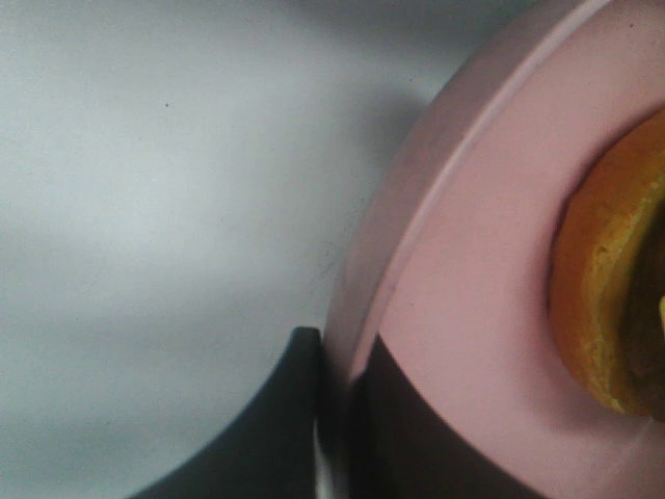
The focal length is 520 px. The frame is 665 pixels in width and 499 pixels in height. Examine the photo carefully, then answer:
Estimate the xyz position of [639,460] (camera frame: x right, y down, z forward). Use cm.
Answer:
(8.9, 6.7, 15.3)

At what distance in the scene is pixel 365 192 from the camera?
0.836ft

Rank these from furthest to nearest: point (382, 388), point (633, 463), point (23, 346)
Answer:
1. point (23, 346)
2. point (633, 463)
3. point (382, 388)

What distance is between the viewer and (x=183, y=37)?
192 mm

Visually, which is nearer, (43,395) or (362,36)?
(43,395)

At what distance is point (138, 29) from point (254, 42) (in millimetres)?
45

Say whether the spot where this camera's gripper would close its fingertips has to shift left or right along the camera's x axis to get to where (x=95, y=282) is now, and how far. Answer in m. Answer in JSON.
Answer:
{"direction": "left", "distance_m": 0.085}

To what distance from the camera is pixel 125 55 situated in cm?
18.1

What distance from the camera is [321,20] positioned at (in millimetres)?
225

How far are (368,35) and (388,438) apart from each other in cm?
20.4

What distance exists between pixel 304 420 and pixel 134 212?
5.34 inches

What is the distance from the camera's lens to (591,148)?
12.0 centimetres

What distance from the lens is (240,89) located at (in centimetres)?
20.8

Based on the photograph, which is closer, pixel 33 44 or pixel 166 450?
pixel 33 44

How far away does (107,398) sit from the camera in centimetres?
19.7

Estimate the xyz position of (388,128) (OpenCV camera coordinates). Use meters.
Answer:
(0.027, -0.051, 0.257)

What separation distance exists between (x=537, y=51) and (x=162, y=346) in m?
0.178

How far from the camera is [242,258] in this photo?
22.1cm

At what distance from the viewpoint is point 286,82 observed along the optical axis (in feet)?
0.720

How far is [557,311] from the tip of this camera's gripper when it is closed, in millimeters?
58

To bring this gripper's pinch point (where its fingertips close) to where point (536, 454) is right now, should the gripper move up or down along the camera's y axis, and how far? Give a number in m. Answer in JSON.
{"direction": "down", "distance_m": 0.028}

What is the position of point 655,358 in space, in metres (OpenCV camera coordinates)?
(0.079, 0.031, 0.129)

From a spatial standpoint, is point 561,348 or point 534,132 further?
point 561,348

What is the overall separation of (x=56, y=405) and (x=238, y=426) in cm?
14.4

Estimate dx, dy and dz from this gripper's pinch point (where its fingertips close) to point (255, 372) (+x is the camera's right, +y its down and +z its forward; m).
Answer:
(-0.035, 0.033, 0.115)

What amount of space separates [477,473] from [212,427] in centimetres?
18.5

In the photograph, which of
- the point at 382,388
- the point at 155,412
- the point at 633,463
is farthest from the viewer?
the point at 155,412
